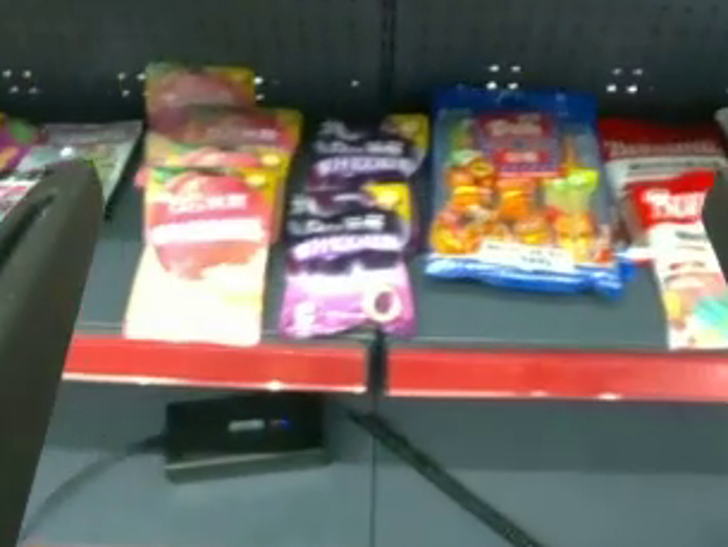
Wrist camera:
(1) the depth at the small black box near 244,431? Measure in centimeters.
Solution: approx. 96.0 centimeters
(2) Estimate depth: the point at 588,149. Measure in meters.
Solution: approx. 0.728 meters
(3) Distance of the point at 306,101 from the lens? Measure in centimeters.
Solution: approx. 79.6 centimeters
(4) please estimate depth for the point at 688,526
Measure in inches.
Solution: approx. 37.2 inches
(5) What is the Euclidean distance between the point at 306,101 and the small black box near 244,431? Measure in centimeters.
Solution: approx. 41.1 centimeters
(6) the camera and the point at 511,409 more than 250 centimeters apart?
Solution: no
